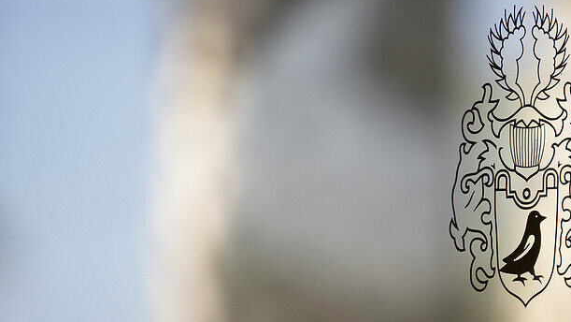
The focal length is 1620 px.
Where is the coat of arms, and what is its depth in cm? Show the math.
Position in the image: (526, 165)
Edges: (522, 303), (535, 8)
Apparent size = sqrt((535 - 522)^2 + (303 - 8)^2) = 295 px
Physical size: about 11.8 cm
Depth = focal length * physical size / apparent size = 1620 * 11.8 / 295 = 64.8 cm
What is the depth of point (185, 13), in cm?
60.3
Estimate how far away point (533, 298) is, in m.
0.657
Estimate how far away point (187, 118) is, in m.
0.609
